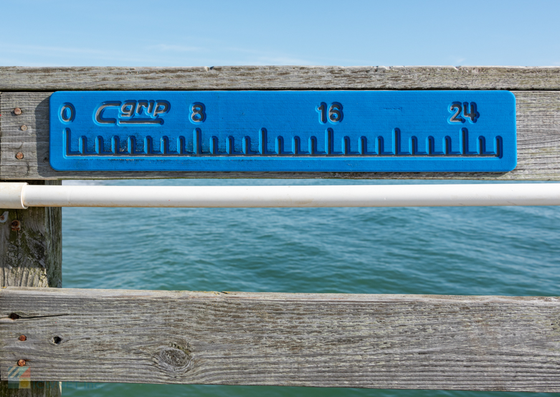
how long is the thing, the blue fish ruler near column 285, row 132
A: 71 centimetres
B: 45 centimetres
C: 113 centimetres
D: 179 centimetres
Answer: A
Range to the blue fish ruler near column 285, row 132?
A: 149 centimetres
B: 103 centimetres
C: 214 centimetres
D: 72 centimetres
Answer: D
